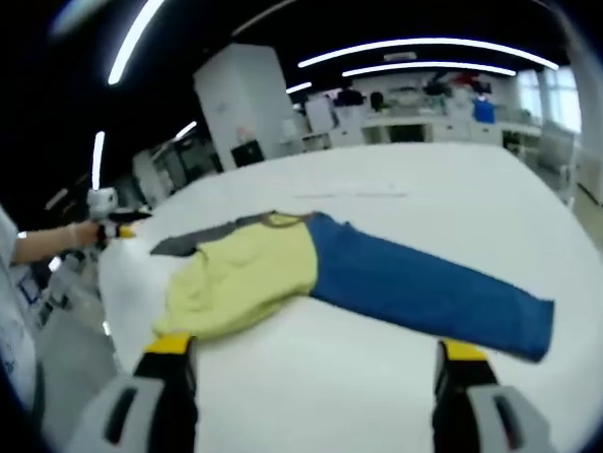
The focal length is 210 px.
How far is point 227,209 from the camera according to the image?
26.79 inches

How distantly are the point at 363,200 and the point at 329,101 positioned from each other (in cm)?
237.0

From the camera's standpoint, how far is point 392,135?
2.835 m

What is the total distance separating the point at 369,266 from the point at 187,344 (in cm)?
23.6

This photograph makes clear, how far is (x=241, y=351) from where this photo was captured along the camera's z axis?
0.211 metres

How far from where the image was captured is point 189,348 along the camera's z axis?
0.079 metres

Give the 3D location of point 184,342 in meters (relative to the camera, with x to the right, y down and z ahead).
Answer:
(-0.059, 0.056, 0.082)

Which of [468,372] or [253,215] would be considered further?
[253,215]

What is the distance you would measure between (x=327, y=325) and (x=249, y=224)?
345 mm

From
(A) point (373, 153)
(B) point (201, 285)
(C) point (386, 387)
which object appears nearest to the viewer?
(C) point (386, 387)

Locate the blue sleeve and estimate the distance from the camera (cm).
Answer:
[425, 288], 20.4 cm

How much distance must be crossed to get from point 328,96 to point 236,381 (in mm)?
2781

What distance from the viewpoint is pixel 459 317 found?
0.158m

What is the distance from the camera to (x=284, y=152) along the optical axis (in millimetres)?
3174

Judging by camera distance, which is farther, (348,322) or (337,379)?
(348,322)

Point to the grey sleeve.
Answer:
(196,241)

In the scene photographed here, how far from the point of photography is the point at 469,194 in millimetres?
341

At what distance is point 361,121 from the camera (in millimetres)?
2180

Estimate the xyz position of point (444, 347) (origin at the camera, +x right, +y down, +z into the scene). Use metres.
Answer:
(0.068, 0.058, 0.073)
